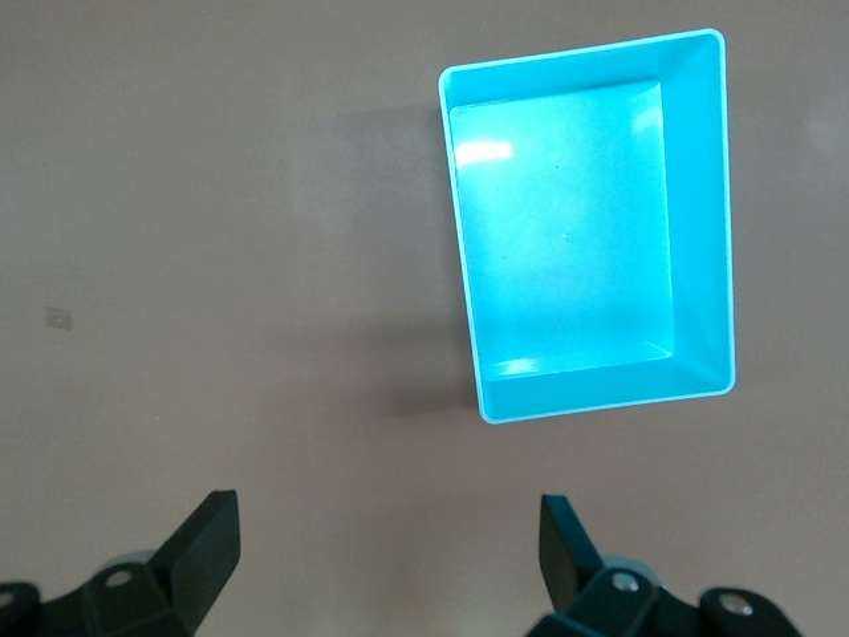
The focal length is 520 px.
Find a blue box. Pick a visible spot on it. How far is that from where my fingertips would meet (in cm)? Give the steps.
Where the fingertips would meet: at (393, 507), depth ≈ 16.4 cm
Blue box: at (589, 224), depth ≈ 54.8 cm
Ahead = object depth − fingertip depth = 54.8 − 16.4 = 38.4 cm
Right of the fingertips ≈ 18.4 cm
Down from the fingertips ≈ -16.2 cm
Distance = √(ahead² + right² + down²) = √(38.4² + 18.4² + (-16.2)²) = 45.6 cm
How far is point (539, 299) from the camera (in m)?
0.562
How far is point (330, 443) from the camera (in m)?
0.592
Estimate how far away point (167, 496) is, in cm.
60.4
